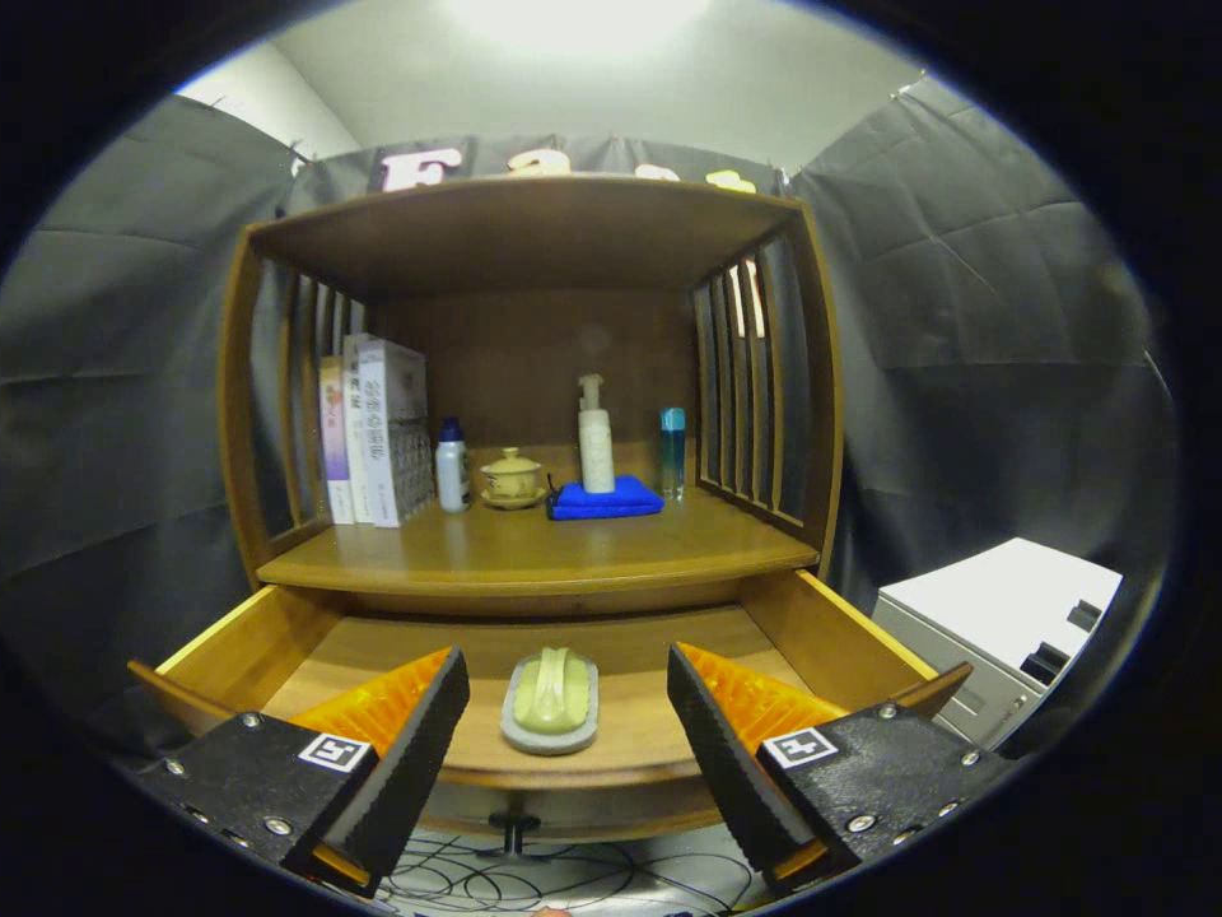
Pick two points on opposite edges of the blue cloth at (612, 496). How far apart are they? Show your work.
Actual size ≈ 12.0 cm
Edge pixels: (556, 500), (653, 494)
Apparent size = √((653 - 556)² + (500 - 494)²) = 97 px
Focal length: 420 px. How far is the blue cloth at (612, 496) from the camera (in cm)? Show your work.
Distance from the camera = focal length · actual size / apparent size = 420 · 12.0 / 97 = 52.0 cm
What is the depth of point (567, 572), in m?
0.334
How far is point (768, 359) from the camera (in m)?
0.389
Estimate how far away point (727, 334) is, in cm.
51.5
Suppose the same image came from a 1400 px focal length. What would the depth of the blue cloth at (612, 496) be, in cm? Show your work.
Distance from the camera = focal length · actual size / apparent size = 1400 · 12.0 / 97 = 173.2 cm
